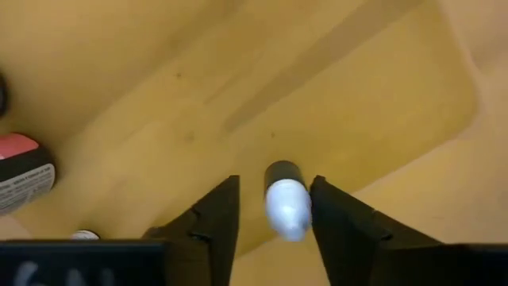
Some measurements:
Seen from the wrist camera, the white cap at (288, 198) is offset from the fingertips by 2 millimetres to the right.
